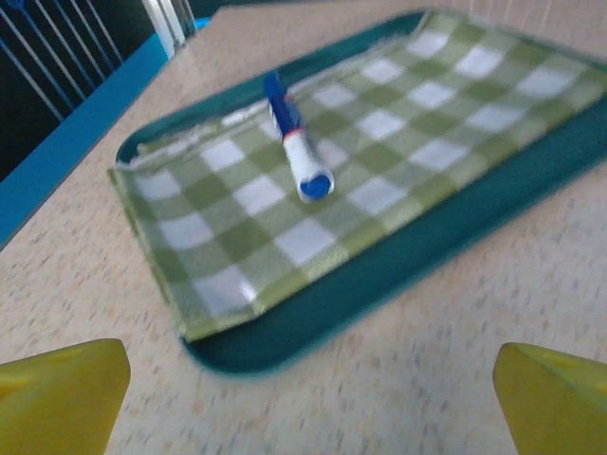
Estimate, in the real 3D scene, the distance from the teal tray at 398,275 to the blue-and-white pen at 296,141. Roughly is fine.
10 centimeters

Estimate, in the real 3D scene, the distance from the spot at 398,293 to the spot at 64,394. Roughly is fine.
13 centimeters

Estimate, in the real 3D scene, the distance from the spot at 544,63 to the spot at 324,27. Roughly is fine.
21 centimeters

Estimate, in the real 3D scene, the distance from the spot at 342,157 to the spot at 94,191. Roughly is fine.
18 centimeters

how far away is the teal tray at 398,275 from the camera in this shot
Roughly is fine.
18 centimeters

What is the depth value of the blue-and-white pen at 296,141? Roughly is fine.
22 centimeters

